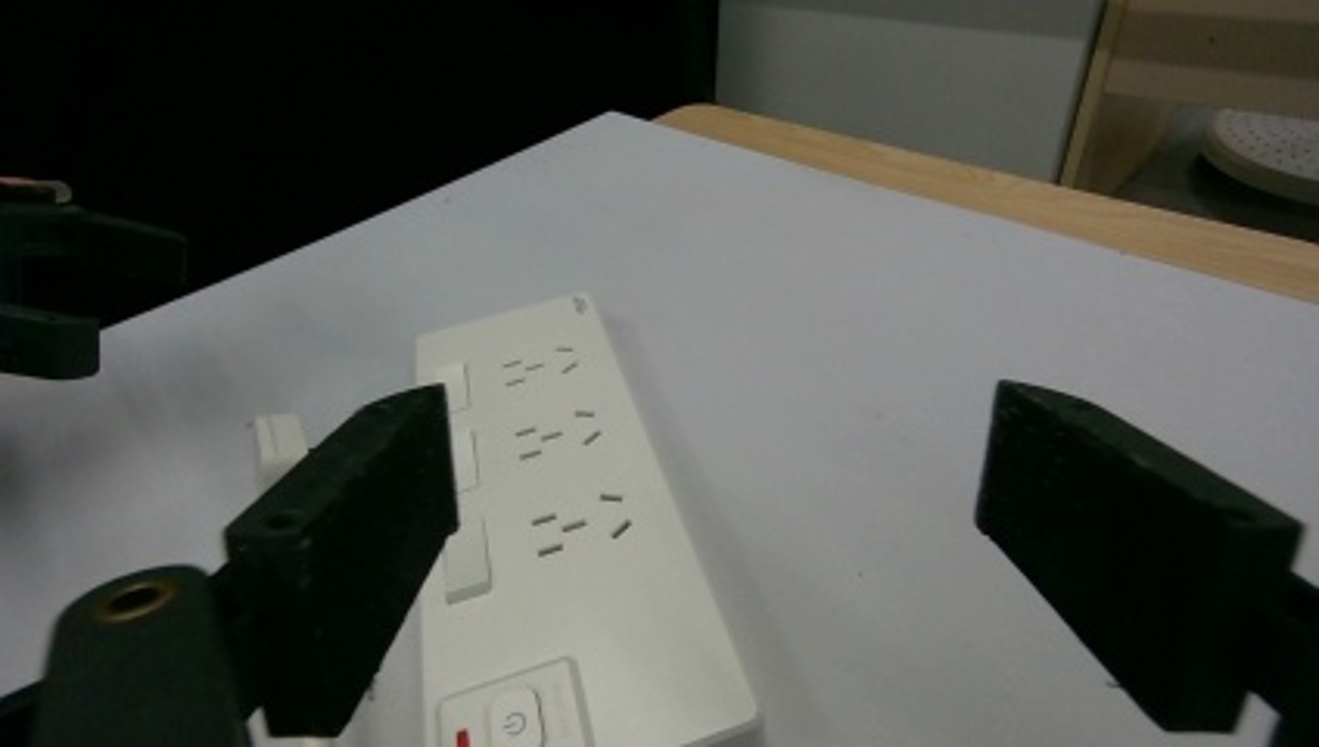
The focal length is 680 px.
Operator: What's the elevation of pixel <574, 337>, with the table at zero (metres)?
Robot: about 0.024 m
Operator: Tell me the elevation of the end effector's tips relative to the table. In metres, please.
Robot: about 0.119 m
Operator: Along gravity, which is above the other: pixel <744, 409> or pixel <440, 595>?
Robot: pixel <440, 595>
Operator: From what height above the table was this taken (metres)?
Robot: about 0.198 m
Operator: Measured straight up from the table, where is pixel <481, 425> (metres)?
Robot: about 0.024 m
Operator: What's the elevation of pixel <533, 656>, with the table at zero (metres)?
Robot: about 0.024 m
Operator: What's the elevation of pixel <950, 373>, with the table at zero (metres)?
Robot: about 0.000 m
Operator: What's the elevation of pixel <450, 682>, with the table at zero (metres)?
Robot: about 0.024 m
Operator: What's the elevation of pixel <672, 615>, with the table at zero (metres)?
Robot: about 0.023 m
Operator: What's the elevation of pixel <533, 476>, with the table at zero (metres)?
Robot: about 0.023 m
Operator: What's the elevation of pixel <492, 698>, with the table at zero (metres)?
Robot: about 0.026 m
